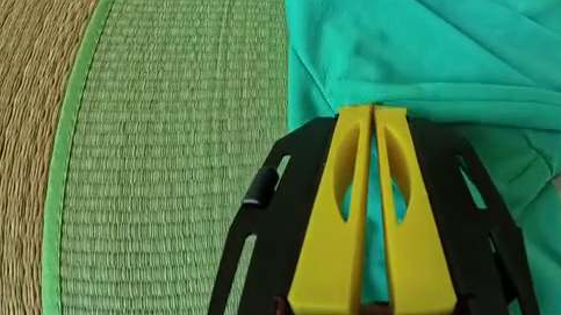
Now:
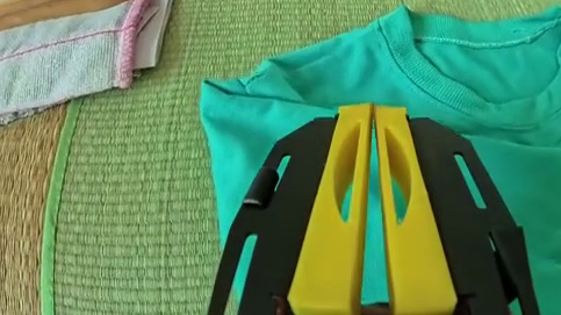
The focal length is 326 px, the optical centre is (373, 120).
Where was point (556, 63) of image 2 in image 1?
out of view
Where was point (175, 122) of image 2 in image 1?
out of view
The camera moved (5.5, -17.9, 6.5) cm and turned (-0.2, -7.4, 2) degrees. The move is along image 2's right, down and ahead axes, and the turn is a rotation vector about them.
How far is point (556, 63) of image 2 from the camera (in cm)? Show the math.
Same point in image 1: out of view, so can't triangulate
Depth by eye ≈ 35.1 cm
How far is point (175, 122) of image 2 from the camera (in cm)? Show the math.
Same point in image 1: out of view, so can't triangulate
Depth by eye ≈ 22.9 cm
